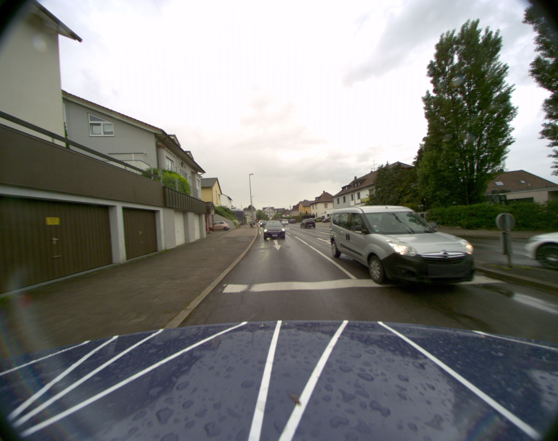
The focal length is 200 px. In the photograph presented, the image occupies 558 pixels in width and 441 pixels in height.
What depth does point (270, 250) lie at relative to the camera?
10690 mm

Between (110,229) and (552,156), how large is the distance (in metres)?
23.4

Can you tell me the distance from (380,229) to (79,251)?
9.26 metres

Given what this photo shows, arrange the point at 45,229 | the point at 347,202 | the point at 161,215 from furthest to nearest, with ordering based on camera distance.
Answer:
the point at 347,202 > the point at 161,215 > the point at 45,229

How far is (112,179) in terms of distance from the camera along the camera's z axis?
714 centimetres

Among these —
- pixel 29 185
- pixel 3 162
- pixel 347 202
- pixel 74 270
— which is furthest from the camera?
pixel 347 202

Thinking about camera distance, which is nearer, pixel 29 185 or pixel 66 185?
pixel 29 185

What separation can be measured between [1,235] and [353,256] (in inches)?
322

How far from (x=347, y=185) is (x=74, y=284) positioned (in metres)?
48.2

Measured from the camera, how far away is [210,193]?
41.4 metres

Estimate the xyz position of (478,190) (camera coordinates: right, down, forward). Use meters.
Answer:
(15.39, -2.52, 15.19)

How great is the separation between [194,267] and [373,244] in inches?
229

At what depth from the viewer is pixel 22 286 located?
458cm

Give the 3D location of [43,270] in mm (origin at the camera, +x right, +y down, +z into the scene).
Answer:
(-6085, 1240, 5035)

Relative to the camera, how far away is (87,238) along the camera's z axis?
6.36m

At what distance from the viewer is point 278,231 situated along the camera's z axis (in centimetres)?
1521

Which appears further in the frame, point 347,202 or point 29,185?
point 347,202

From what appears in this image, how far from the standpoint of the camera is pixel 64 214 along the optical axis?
18.5 ft

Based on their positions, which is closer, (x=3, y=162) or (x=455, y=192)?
(x=3, y=162)

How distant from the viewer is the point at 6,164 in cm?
420

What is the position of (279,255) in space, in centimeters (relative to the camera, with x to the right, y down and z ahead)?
(-2, 150, 901)

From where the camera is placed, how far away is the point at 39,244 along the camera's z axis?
16.4ft

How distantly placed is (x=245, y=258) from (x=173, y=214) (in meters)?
6.28
